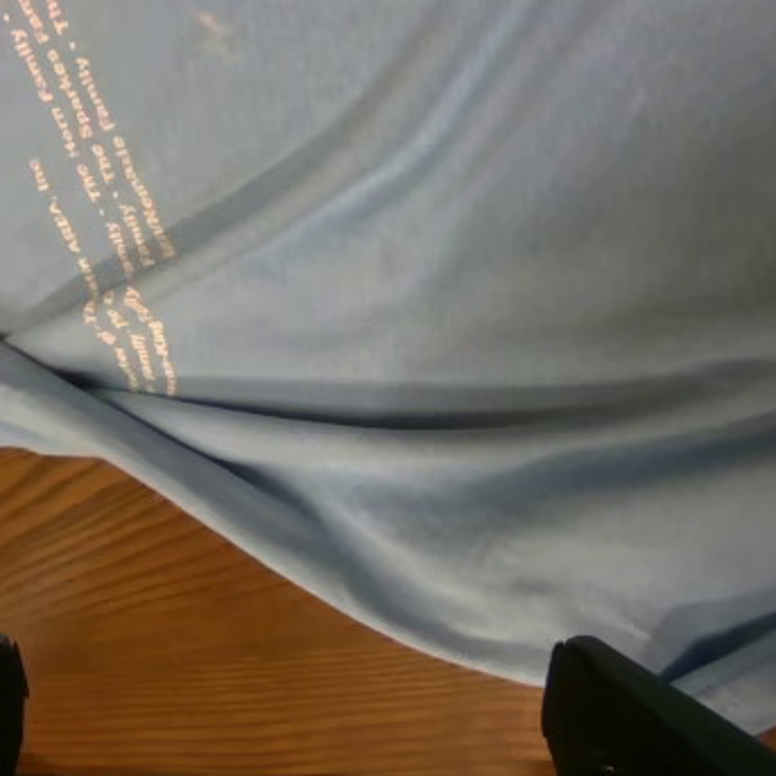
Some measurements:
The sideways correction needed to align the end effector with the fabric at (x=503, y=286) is 6.0 cm to the right.
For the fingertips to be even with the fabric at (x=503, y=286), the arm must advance 12.5 cm.
